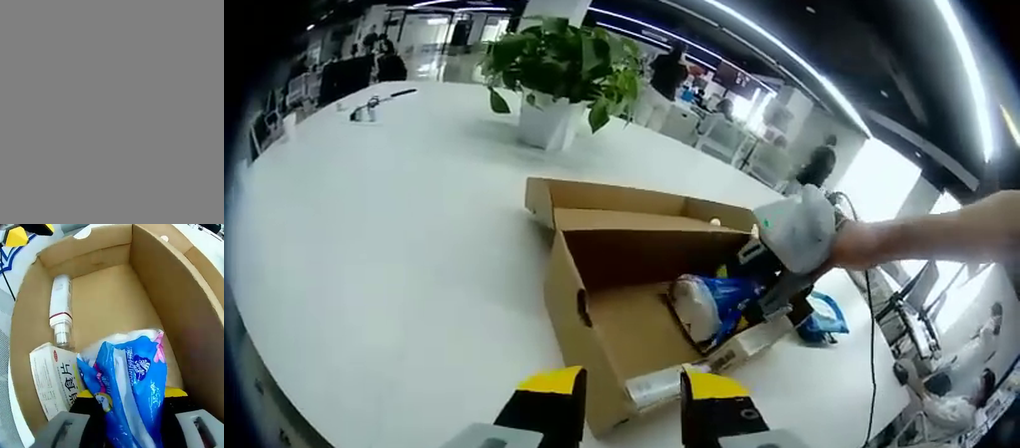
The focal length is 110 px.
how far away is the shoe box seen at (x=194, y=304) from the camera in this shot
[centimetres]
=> 6.7 centimeters
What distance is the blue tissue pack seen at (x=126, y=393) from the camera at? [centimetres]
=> 6.7 centimeters
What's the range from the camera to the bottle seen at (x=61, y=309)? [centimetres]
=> 13.0 centimeters
